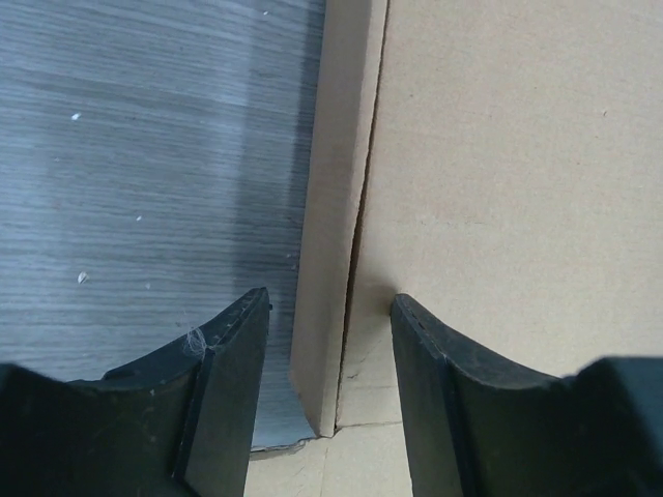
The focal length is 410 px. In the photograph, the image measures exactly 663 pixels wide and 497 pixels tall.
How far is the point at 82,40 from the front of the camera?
0.154 meters

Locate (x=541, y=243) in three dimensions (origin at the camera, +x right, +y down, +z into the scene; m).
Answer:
(0.088, -0.003, 0.170)

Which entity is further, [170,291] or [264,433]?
[264,433]

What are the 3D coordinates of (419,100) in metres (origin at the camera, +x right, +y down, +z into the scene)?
(0.031, -0.054, 0.146)

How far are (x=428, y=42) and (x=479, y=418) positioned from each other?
0.130m

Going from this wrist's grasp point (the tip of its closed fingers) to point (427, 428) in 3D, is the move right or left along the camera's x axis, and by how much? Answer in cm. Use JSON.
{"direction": "right", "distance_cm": 2.4}

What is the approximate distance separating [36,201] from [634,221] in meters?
0.255

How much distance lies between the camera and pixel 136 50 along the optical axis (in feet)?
0.524

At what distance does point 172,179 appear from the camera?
0.173 metres

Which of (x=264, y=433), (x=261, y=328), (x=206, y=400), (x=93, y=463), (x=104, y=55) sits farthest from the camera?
(x=264, y=433)

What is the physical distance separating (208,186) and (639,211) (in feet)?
0.634

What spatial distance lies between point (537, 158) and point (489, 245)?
0.040m

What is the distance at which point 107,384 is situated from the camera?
0.064 metres

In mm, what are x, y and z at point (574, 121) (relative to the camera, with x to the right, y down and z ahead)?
(99, -53, 164)

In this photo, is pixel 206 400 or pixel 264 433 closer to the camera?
pixel 206 400

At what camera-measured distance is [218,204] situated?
0.595 feet

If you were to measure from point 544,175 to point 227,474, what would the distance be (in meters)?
0.156

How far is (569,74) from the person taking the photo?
16.0cm

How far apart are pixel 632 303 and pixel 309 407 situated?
0.515 ft

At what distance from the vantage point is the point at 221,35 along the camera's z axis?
6.62 inches

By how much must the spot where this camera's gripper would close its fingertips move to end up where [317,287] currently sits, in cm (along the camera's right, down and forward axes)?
(-0.4, -0.1, 2.2)

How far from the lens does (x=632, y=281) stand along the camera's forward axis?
0.607 ft

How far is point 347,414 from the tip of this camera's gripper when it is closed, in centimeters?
5.4

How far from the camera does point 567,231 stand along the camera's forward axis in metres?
0.172

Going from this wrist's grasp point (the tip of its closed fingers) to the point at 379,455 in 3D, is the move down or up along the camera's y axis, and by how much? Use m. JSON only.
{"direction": "down", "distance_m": 0.073}

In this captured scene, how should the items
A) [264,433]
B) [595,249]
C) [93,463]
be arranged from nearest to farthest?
[93,463]
[595,249]
[264,433]

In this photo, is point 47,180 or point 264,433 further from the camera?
point 264,433
